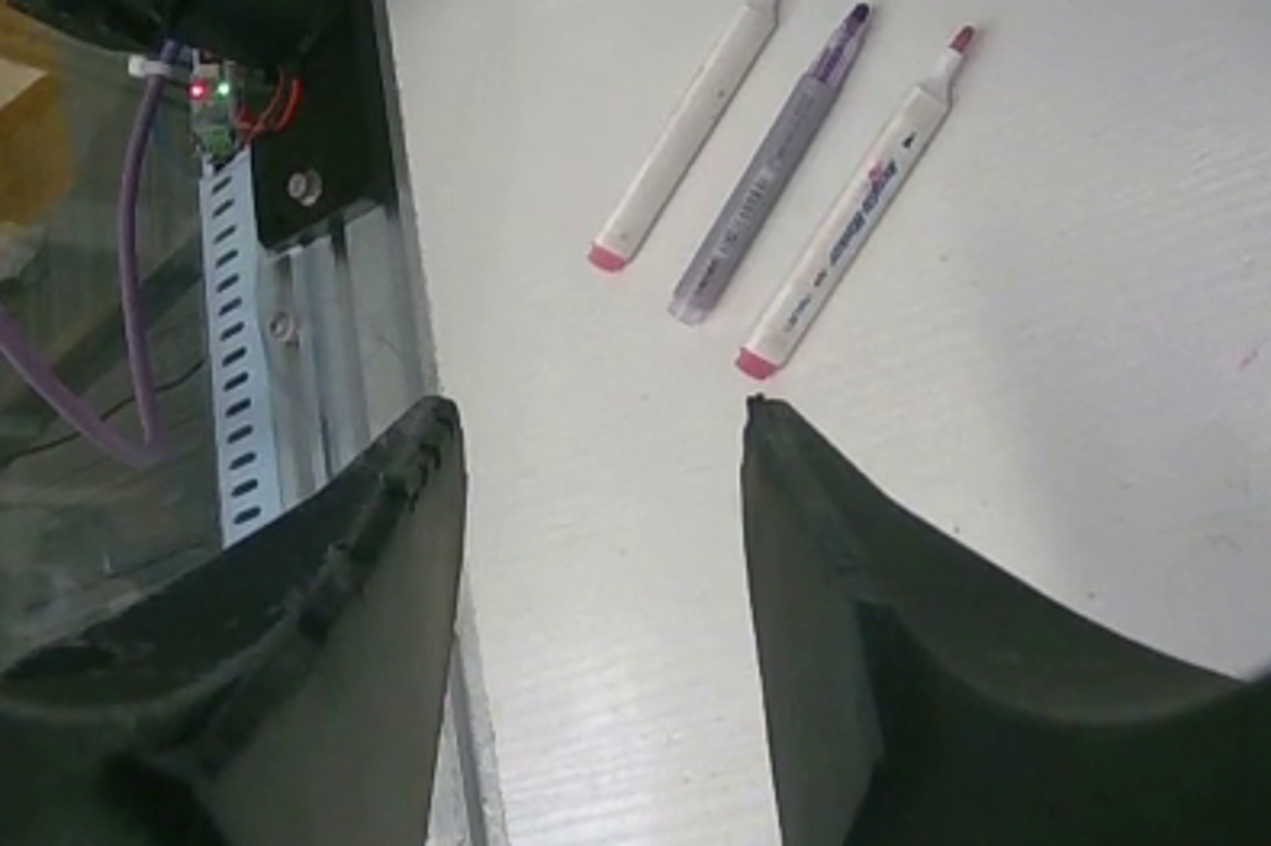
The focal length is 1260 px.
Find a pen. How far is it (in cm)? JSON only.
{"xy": [809, 107], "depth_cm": 35.8}
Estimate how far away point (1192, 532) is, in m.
0.286
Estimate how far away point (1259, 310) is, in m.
0.286
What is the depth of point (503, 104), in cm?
44.1
